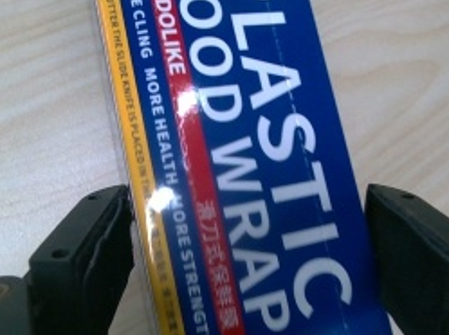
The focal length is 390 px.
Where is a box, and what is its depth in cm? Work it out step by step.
Pixel: (271, 317)
Opposite edges: (136, 209), (350, 166)
Apparent size = √((350 - 136)² + (209 - 166)²) = 218 px
True size ≈ 4.9 cm
Distance = focal length × true size / apparent size = 390 × 4.9 / 218 = 8.8 cm
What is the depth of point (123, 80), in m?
0.087
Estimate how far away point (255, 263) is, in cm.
8.3
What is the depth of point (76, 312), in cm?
6.7
